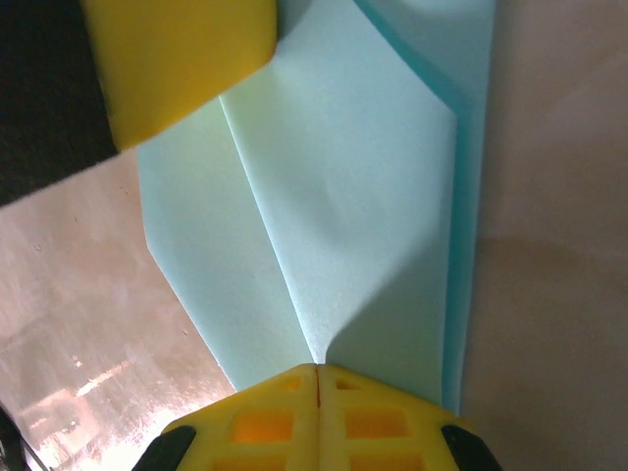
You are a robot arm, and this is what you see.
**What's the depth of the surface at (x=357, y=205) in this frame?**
76 mm.

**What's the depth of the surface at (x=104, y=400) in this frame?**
177 mm.

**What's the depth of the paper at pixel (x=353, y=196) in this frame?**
76 mm.

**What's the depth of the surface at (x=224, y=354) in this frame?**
116 mm.

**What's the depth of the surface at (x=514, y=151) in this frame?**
60 mm.

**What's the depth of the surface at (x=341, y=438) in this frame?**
61 mm.

